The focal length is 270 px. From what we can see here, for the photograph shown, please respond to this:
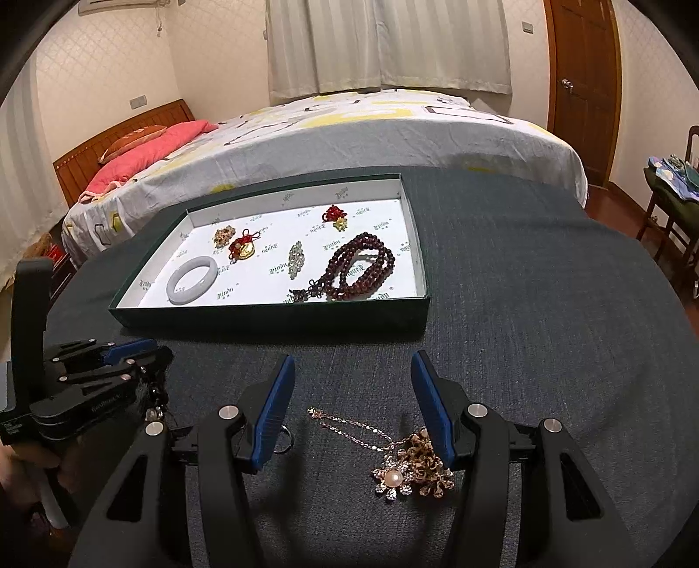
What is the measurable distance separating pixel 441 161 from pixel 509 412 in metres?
0.464

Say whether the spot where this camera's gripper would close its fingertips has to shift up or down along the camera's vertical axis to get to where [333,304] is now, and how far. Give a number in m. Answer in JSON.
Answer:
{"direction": "up", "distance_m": 0.030}

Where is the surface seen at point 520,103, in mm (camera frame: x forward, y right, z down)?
(1263, 1195, -1355)

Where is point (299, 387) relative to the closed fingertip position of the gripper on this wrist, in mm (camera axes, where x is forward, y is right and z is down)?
(38, -37, 26)

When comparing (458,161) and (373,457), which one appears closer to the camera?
(373,457)

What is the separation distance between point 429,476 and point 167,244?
39.9 cm

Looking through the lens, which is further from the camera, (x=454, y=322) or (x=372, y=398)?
(x=454, y=322)

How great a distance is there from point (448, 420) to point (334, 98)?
1644 millimetres

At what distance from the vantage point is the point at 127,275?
31.4 cm

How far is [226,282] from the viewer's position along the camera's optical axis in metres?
0.255

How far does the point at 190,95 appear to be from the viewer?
1.464 metres

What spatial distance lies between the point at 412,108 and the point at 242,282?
2.120 ft

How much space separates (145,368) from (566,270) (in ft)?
1.262

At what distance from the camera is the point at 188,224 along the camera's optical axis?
0.354 m

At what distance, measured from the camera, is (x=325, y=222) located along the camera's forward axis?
30.5cm

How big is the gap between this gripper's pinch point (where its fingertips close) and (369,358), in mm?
49

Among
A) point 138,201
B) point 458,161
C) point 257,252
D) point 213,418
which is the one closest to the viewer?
point 213,418

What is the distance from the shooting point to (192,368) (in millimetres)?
186

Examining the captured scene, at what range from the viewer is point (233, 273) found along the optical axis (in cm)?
26.3

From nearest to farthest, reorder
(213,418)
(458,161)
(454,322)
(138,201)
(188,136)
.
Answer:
1. (213,418)
2. (454,322)
3. (458,161)
4. (138,201)
5. (188,136)

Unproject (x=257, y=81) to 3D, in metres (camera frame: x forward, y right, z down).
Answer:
(1.428, -0.716, -1.577)

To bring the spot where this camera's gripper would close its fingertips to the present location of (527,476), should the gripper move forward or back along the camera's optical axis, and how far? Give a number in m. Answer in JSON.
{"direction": "back", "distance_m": 0.074}

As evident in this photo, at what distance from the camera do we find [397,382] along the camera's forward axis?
0.162 meters

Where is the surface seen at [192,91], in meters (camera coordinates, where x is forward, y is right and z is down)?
(1.442, -1.335, -1.672)

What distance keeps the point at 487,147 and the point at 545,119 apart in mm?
1788

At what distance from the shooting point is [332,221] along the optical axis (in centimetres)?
30.6

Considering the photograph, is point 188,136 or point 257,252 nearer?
point 257,252
